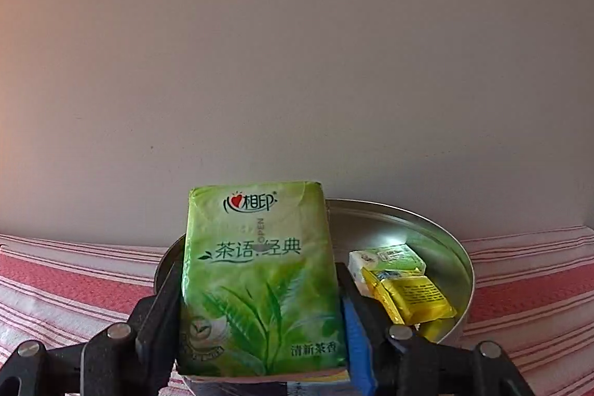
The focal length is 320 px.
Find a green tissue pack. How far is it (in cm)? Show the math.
Pixel: (262, 282)
Opposite edges: (182, 280), (336, 280)
Size in pixels = 336 - 182 = 154 px
Real size ≈ 4.7 cm
Depth = focal length · real size / size in pixels = 320 · 4.7 / 154 = 9.8 cm
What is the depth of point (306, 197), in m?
0.108
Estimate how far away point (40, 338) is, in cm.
22.8
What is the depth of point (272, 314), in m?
0.086
